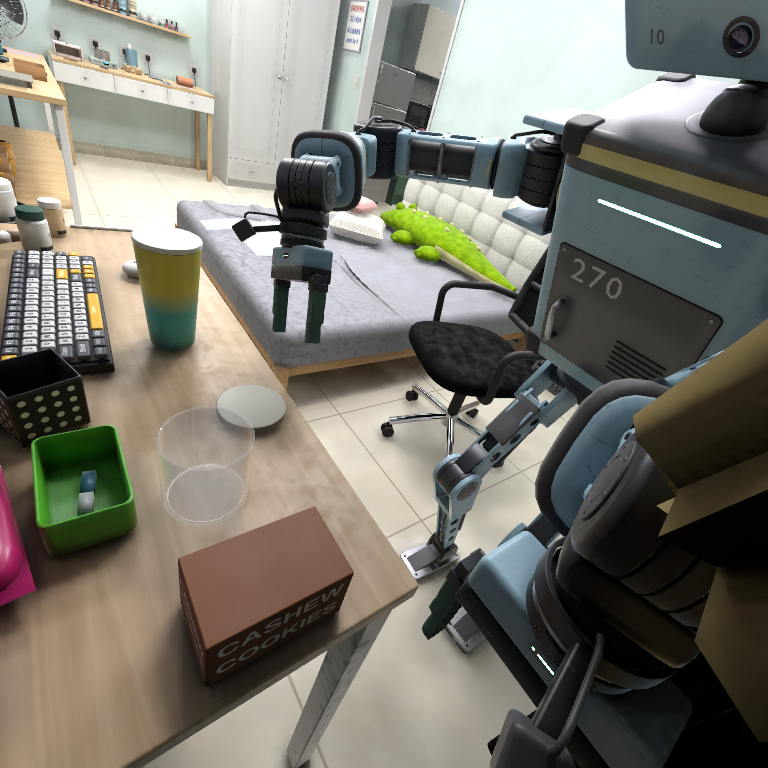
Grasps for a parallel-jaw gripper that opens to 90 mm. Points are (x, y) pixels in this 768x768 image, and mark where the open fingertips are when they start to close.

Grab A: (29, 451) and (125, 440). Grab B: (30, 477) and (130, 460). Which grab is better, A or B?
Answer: B

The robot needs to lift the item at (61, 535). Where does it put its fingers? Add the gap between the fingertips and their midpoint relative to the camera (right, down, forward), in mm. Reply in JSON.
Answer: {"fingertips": [[34, 520], [134, 482]], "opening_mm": 90, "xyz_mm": [-317, 125, 433]}

